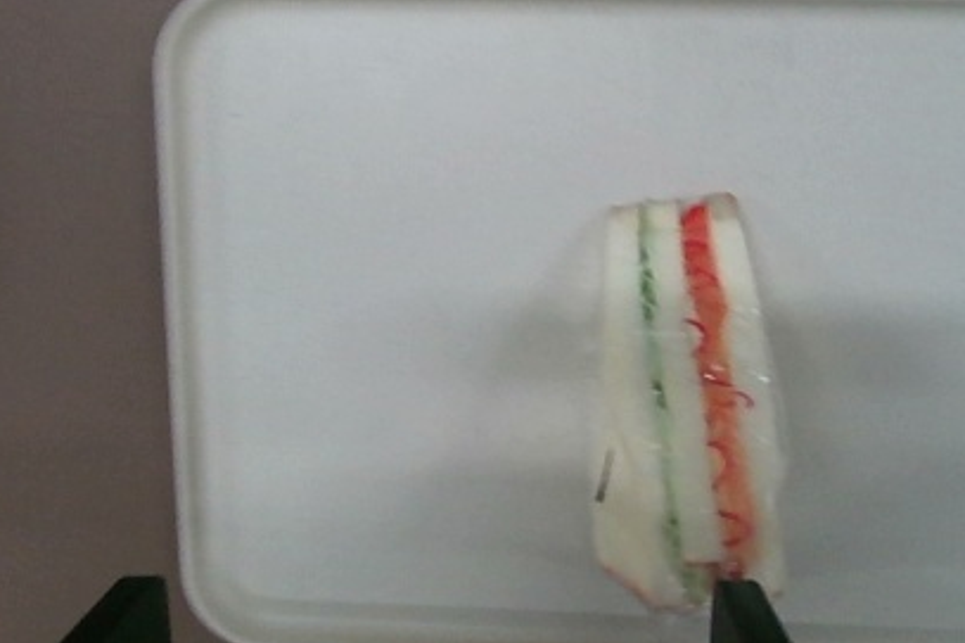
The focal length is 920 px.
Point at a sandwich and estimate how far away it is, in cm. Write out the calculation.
Position in the image: (688, 416)
Edge pixels: (677, 201), (692, 607)
Size in pixels = √((692 − 677)² + (607 − 201)²) = 406 px
True size ≈ 14.5 cm
Distance = focal length × true size ÷ size in pixels = 920 × 14.5 ÷ 406 = 32.9 cm
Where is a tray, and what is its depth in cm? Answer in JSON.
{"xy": [392, 259], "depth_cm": 35.5}
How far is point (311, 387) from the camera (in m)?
0.37
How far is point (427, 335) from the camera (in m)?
0.36
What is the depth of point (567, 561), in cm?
37.3
